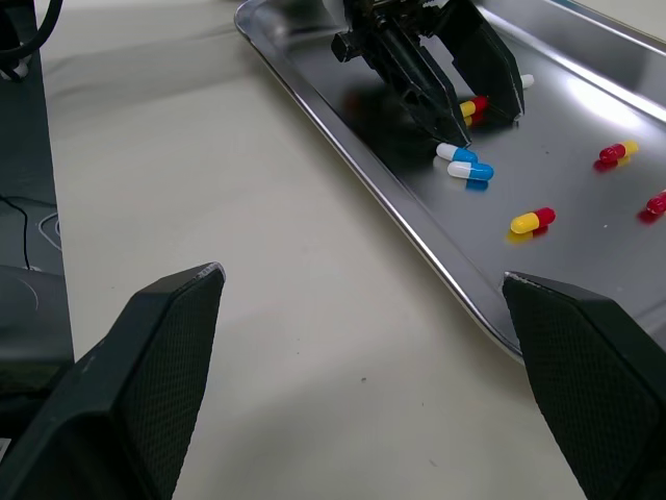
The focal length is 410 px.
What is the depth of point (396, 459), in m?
0.118
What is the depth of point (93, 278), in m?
0.157
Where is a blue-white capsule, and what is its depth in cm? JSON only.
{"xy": [447, 151], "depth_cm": 19.9}
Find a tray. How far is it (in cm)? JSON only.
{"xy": [597, 94], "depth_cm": 24.8}
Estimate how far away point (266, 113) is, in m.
0.230
